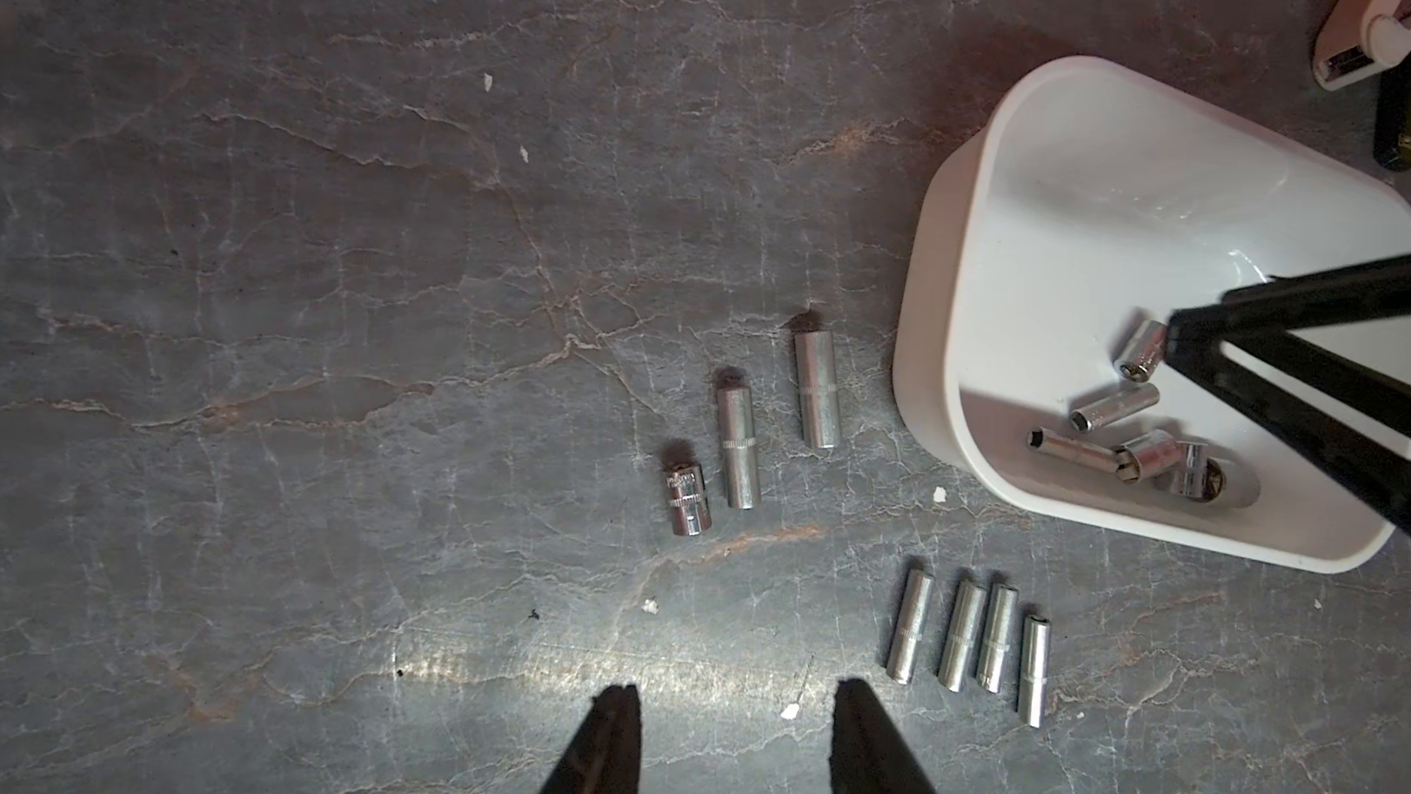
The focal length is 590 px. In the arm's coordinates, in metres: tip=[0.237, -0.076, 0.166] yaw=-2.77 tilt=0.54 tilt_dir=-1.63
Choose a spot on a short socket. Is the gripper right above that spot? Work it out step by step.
Short socket: at (685, 481)
Going straight down, the gripper lands at: (644, 510)
Error right in the image ≈ 0.015 m
Error up in the image ≈ 0.012 m
Image right, in the arm's axes = (cos(yaw), sin(yaw)) = (cos(-2.77), sin(-2.77)) = (-0.932, -0.363)
Image up, in the arm's axes = (-sin(yaw), cos(yaw)) = (0.363, -0.932)
Move = error right · image right + error up · image up = 0.015 · (-0.932, -0.363) + 0.012 · (0.363, -0.932) = (-0.010, -0.017) m
New position = tip + move = (0.237, -0.076) + (-0.010, -0.017) = (0.227, -0.093) m
Distance to move = √((-0.010)² + (-0.017)²) = 0.01972 m
Lined up (within 0.02 m)? 0.01972 < 0.02, so yes
